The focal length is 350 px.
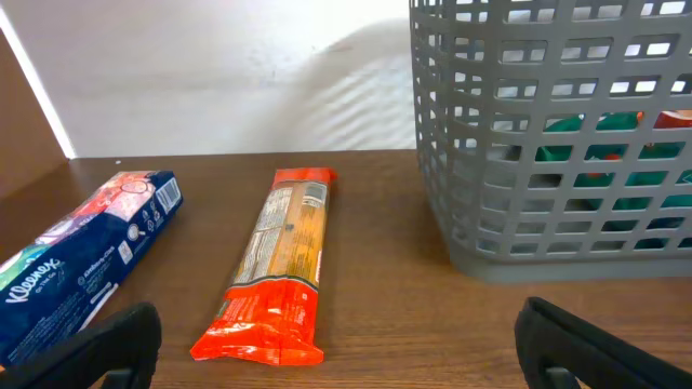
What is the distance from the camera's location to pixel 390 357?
0.898 feet

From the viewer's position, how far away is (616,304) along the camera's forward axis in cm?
30.5

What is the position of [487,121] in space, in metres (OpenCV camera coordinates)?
(0.096, -0.051, 0.241)

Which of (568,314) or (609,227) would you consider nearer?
(568,314)

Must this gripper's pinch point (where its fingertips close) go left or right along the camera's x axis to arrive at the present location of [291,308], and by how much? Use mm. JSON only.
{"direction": "left", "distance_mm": 43}

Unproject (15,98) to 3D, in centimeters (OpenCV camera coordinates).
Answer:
(-53.2, -15.6, 55.8)

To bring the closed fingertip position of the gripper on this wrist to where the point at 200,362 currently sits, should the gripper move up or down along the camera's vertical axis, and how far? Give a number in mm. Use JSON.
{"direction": "down", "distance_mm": 98}

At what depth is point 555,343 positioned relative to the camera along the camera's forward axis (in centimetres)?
8.0

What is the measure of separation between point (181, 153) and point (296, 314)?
1.601 ft

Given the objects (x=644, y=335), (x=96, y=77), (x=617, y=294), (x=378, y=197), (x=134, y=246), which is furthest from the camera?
(x=96, y=77)

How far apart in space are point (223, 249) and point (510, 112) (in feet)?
1.057

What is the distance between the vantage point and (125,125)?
0.621 metres

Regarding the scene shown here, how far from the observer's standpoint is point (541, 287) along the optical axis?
1.068 feet

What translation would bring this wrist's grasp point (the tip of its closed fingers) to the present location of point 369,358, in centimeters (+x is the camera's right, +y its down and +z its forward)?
(1.8, 9.3, 17.8)

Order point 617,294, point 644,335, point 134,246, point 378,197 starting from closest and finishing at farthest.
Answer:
1. point 644,335
2. point 617,294
3. point 134,246
4. point 378,197

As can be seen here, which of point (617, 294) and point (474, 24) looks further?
point (617, 294)

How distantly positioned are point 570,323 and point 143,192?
429mm

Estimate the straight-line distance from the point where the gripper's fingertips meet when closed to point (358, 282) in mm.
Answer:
255

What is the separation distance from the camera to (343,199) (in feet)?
1.585

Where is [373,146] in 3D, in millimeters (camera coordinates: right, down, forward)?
(47, -87, 619)

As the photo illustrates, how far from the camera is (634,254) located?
30.0 centimetres

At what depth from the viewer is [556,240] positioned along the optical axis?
285 millimetres

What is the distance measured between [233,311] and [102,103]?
0.529 m

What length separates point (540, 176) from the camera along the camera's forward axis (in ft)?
0.872

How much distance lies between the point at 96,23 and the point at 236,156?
287mm

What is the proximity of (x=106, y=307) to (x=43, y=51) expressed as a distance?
0.489 m

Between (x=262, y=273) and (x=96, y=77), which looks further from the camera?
(x=96, y=77)
